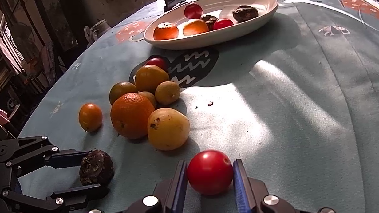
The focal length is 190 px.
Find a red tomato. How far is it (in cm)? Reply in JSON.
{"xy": [210, 171], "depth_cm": 11.1}
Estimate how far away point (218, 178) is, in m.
0.11
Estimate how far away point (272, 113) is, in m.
0.16
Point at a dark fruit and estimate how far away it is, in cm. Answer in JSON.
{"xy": [96, 170], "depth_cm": 14.8}
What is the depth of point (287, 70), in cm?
18.6
